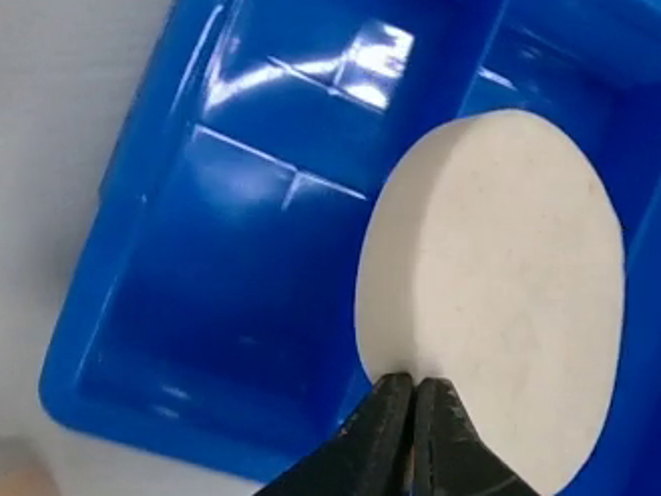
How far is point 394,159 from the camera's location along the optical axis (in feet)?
1.057

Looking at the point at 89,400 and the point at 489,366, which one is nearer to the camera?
the point at 489,366

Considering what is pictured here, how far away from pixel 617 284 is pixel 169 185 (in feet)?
0.597

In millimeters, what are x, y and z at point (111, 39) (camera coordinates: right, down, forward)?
(-78, -75, 304)

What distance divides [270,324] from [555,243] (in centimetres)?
17.0

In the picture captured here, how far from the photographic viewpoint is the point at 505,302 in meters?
0.156

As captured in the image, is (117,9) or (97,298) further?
(117,9)

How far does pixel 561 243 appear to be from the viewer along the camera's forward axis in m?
0.168

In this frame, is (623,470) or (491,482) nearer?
(491,482)

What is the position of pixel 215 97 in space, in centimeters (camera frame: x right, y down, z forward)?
(-4.2, -5.6, 30.8)

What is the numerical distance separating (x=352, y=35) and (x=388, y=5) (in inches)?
0.74

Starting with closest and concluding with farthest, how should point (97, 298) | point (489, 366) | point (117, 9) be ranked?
point (489, 366) → point (97, 298) → point (117, 9)

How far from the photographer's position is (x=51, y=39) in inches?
11.82

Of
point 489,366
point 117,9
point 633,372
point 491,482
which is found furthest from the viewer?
point 633,372

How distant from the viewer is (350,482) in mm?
91

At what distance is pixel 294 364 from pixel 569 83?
16.6cm

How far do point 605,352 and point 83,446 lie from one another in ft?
0.710

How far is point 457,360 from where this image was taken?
0.146 meters

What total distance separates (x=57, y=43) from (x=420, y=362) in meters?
0.216

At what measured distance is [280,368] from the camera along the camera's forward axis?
0.319 metres

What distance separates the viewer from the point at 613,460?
35.1 centimetres

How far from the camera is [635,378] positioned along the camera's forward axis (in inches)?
13.78

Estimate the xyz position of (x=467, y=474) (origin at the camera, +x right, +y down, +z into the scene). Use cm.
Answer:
(1.6, 2.7, 9.2)
